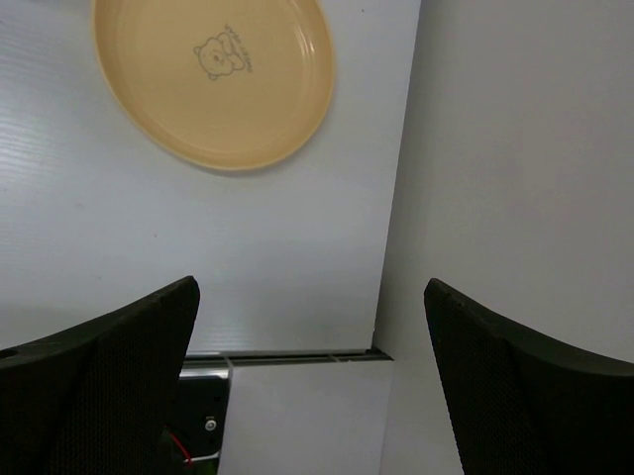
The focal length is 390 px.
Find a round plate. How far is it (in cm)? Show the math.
Position in the image: (225, 79)
Edge pixels: (109, 85), (333, 85)
Span in pixels = 333 - 109 = 224 px
Physical span ≈ 19.2 cm
Depth = focal length · physical span / span in pixels = 390 · 19.2 / 224 = 33.4 cm
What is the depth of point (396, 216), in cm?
44.6
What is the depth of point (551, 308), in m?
0.300
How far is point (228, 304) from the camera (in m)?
0.365
